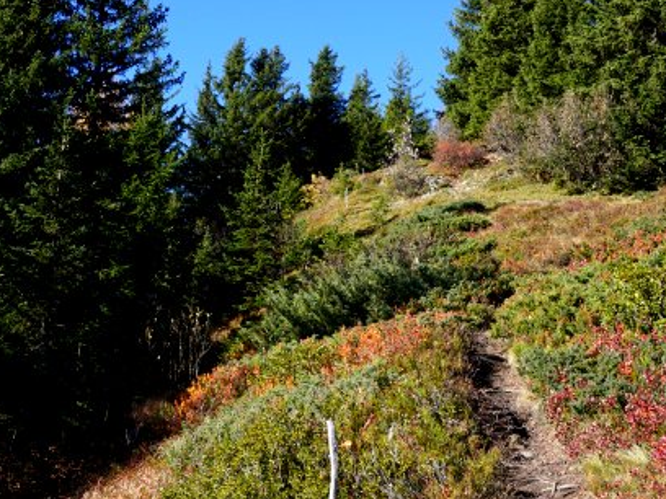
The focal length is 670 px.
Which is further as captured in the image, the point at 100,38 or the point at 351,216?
the point at 351,216

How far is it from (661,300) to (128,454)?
1099 cm

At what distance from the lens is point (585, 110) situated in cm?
2834

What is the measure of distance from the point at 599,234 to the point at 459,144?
18.8 metres

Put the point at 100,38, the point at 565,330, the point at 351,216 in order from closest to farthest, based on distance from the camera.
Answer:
the point at 565,330
the point at 100,38
the point at 351,216

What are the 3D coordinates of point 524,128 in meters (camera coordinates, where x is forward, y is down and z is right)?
(31.95, -5.68, 8.87)

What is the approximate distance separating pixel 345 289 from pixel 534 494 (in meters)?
8.76

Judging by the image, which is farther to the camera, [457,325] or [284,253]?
[284,253]

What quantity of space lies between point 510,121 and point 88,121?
71.1 feet

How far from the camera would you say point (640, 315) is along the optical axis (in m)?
12.3

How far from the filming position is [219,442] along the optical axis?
1089cm

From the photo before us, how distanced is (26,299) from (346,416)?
7818mm

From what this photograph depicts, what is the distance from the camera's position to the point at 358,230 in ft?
92.9

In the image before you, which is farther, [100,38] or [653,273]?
[100,38]

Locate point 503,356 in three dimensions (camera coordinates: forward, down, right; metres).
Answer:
(14.01, 2.19, 3.45)

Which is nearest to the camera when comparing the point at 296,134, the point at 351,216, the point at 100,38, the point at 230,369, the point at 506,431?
the point at 506,431

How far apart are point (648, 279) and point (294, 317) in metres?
8.34

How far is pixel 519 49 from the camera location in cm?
3942

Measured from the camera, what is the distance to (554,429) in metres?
10.6

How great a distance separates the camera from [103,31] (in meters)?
19.5

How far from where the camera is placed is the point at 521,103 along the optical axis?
3433 cm

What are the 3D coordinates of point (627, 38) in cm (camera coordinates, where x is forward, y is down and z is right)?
(2846, -873, 1207)

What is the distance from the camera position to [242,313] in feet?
67.7
